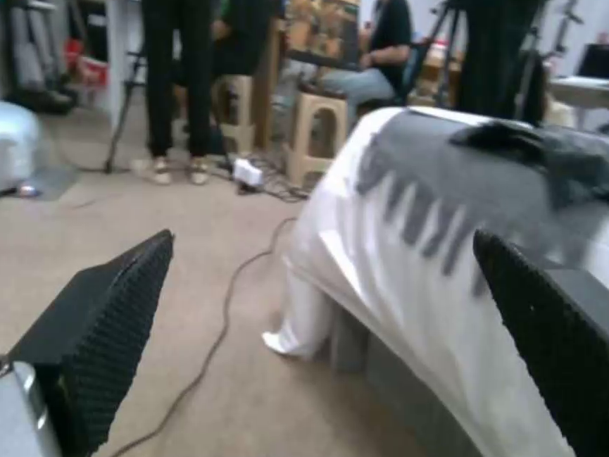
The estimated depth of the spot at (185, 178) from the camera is 1.9 m.
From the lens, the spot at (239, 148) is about 2.4 m away.
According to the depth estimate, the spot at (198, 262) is 1.3 m from the camera.
